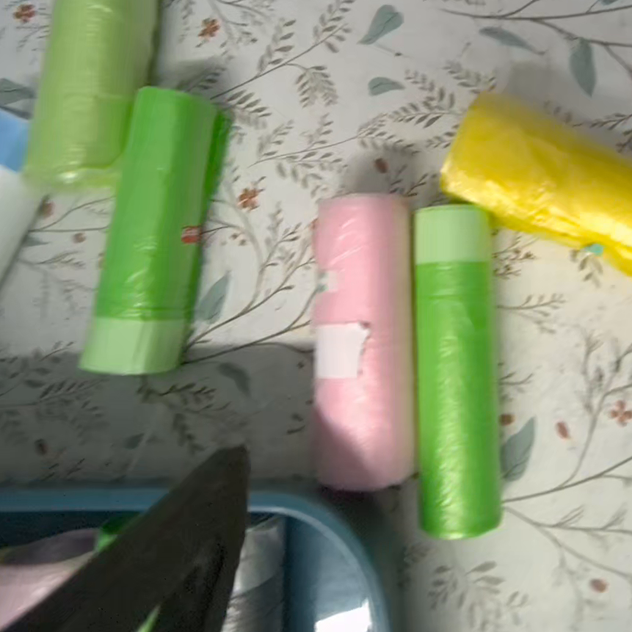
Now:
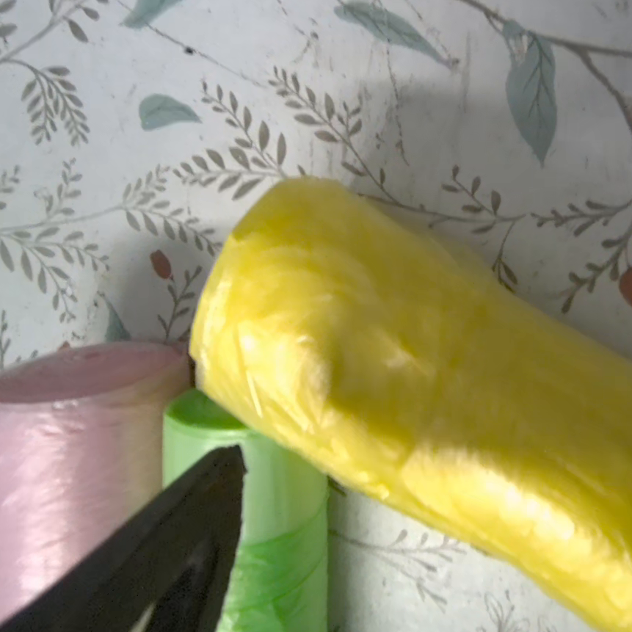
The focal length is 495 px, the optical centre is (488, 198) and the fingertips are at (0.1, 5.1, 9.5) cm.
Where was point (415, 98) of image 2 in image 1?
[524, 70]
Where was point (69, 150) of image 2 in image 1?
[324, 109]
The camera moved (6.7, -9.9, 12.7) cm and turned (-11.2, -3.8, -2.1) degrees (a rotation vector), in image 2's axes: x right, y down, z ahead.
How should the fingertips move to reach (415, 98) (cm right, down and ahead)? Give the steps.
Same point in image 1: (524, 70)
Lens distortion: small
Corrected for the turn = (524, 70) rotated by (11.2, 3.8, 2.1) degrees = (568, -39)
Parallax in x = 568 - 415 = 153 px
Pixels from centre = 568 - 488 = 80 px
Depth = (focal length * move right - pixels from centre * move ahead) / parallax = (495 * 6.7 - 80 * 12.7) / 153 = (3316.5 - 1016) / 153 = 2300.5 / 153 = 15.0 cm
Right of the camera ~ -2.2 cm
Down from the camera ~ -2.8 cm
Offset = (right, down, depth) - fingertips = (-2.2, -2.8, 15.0) - (0.1, 5.1, 9.5) = (-2.3, -7.9, 5.5) cm
Between the fingers? no
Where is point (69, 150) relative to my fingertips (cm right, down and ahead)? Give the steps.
Same point in image 1: (324, 109)
Lens distortion: small
Corrected for the turn = (324, 109) rotated by (11.2, 3.8, 2.1) degrees = (357, 1)
Parallax in x = 357 - 69 = 288 px
Pixels from centre = 357 - 488 = -131 px
Depth = (focal length * move right - pixels from centre * move ahead) / parallax = (495 * 6.7 - (-131) * 12.7) / 288 = (3316.5 - (-1663.7)) / 288 = 4980.2 / 288 = 17.3 cm
Right of the camera ~ -14.7 cm
Down from the camera ~ -1.5 cm
Offset = (right, down, depth) - fingertips = (-14.7, -1.5, 17.3) - (0.1, 5.1, 9.5) = (-14.8, -6.6, 7.8) cm
Between the fingers? no
